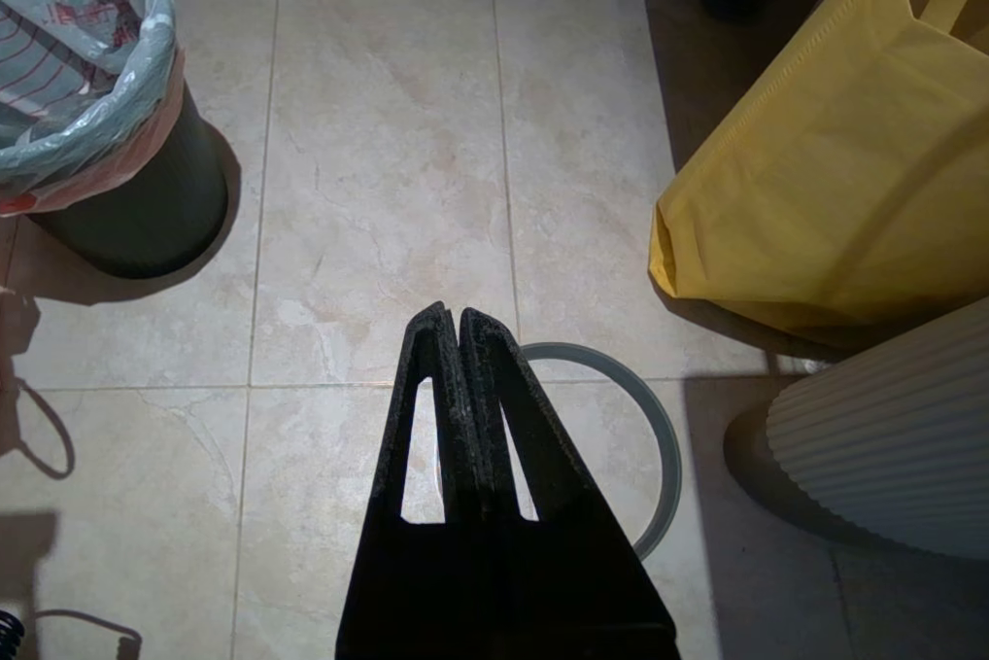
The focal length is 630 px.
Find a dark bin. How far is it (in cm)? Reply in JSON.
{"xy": [143, 226], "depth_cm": 63.0}
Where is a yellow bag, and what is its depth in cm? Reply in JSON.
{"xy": [842, 210], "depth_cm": 50.5}
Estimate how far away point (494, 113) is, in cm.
80.0
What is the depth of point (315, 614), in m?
0.628
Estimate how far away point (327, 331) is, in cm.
72.1
